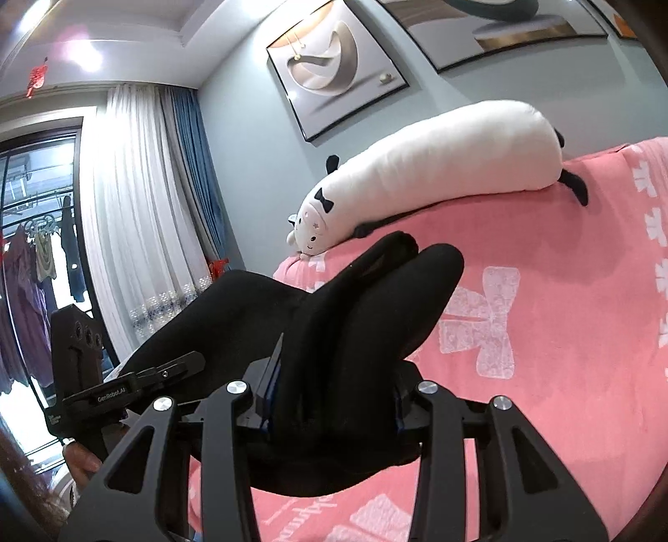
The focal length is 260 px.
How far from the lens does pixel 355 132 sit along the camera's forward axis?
895 millimetres

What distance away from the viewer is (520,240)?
511 mm

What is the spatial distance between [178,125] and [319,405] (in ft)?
5.94

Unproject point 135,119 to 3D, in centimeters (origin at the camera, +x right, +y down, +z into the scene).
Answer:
(-122.9, -95.0, 103.7)

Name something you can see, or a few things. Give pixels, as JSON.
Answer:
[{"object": "window", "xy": [61, 182]}, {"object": "pants", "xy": [367, 317]}]

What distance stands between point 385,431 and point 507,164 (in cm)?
65.5

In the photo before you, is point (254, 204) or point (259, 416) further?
point (254, 204)

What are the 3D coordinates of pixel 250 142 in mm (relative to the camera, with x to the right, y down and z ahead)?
(-430, -677, 1184)

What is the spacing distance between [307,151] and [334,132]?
151 mm

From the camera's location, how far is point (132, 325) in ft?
2.96

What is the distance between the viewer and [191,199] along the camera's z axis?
122.5 cm

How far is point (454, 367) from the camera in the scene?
1.790ft

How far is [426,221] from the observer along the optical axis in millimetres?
683

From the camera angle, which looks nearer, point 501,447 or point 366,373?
point 501,447

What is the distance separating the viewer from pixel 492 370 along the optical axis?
0.48 metres

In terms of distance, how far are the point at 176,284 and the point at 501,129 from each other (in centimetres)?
137.2

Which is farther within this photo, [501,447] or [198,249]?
[198,249]

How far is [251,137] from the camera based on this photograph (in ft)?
3.85
